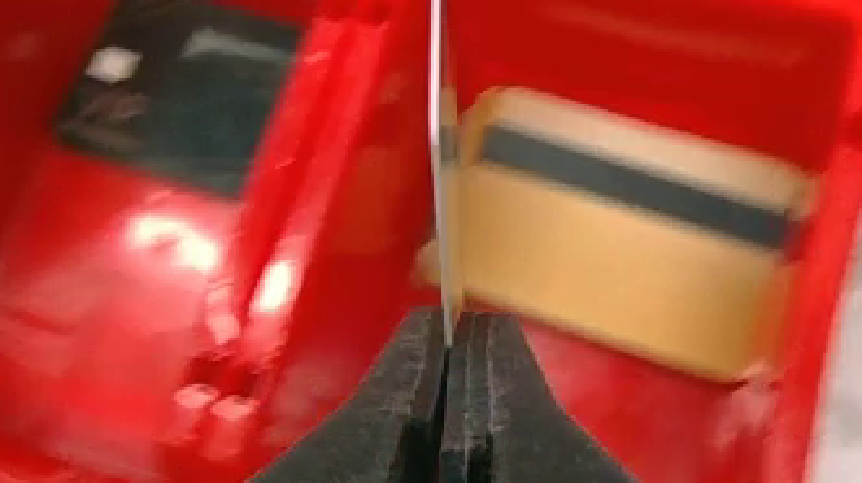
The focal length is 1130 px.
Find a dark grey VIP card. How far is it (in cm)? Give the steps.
Pixel: (185, 68)
Opposite edges: (147, 173), (205, 1)
Apparent span = sqrt((205 - 147)^2 + (173 - 1)^2) = 182 px
Physical span: about 5.6 cm
Depth = focal length * physical span / apparent span = 1130 * 5.6 / 182 = 34.8 cm
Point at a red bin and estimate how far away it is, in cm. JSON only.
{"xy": [11, 271], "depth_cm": 33.1}
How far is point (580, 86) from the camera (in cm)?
30.6
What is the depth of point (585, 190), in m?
0.31
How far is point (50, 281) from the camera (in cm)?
32.9
